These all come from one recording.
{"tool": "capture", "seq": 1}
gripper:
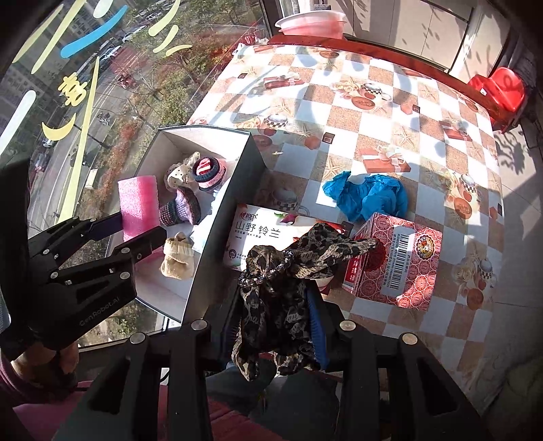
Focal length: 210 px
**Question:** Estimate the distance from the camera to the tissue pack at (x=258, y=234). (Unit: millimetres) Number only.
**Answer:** 275

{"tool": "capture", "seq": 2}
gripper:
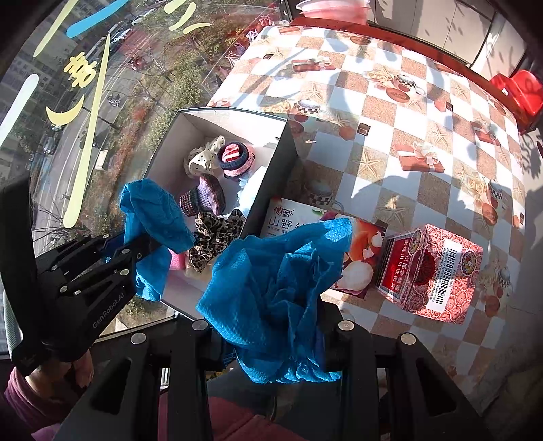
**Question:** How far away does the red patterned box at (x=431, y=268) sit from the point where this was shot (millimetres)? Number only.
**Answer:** 137

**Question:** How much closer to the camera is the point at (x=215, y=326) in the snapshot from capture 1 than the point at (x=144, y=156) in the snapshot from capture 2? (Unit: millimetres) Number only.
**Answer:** 1280

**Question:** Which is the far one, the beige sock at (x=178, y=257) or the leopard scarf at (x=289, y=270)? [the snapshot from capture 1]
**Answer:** beige sock

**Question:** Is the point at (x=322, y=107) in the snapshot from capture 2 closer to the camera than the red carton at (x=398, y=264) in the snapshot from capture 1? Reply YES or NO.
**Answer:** NO

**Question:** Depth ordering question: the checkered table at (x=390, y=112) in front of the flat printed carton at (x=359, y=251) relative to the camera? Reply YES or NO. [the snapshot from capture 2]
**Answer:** NO

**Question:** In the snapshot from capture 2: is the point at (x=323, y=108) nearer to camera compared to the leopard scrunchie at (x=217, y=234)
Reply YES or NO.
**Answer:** NO

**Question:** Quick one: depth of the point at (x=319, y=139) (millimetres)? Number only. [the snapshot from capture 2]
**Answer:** 329

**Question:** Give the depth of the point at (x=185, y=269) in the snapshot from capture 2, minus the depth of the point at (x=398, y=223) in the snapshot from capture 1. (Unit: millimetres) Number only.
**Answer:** 143

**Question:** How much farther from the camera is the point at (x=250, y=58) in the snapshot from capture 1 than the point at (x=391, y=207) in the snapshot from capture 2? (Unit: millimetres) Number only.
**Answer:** 160

